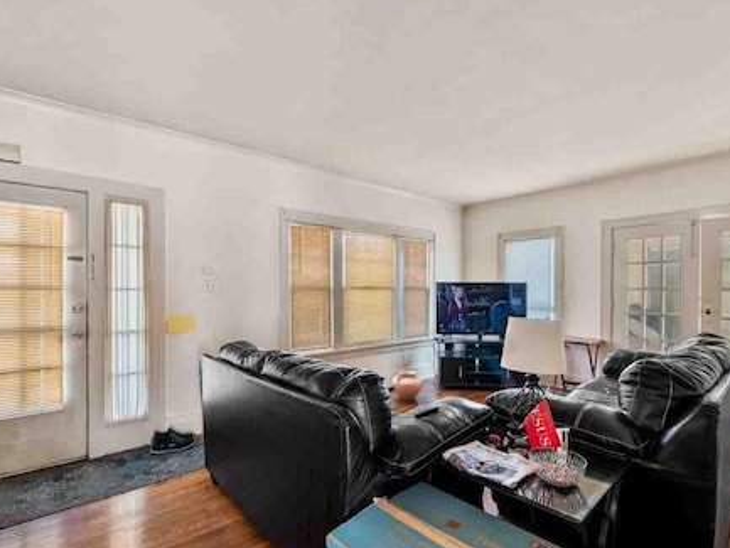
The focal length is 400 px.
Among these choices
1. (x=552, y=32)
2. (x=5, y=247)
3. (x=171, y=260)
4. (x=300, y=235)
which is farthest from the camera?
(x=300, y=235)

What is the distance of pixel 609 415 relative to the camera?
1631mm

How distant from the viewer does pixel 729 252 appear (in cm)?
356

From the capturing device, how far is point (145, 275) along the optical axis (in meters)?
3.12

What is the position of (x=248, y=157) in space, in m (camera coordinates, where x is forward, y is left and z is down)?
(3.72, 1.04, -1.04)

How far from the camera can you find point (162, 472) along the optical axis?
2.65 meters

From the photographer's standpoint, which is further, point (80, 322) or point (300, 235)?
point (300, 235)

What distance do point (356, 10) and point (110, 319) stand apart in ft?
8.52

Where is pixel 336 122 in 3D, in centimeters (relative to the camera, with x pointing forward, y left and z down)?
(306, 21, -112)

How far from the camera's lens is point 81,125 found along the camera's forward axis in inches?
114

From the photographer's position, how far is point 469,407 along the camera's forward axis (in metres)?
1.90

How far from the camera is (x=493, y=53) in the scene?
2.16 m

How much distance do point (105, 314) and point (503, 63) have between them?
307 centimetres

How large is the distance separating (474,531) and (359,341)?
3.42 meters

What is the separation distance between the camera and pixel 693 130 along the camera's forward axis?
10.1 feet

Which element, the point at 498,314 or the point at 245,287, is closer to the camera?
the point at 245,287

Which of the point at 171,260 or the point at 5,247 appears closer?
the point at 5,247

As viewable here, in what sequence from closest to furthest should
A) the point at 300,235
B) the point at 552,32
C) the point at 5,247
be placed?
the point at 552,32 < the point at 5,247 < the point at 300,235

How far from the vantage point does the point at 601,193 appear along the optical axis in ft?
14.6

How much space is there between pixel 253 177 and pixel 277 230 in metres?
0.51

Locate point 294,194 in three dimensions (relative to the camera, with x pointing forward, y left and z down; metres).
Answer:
(4.02, 0.69, -0.77)

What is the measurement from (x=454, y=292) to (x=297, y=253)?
2011 millimetres

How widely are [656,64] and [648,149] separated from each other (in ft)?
5.07
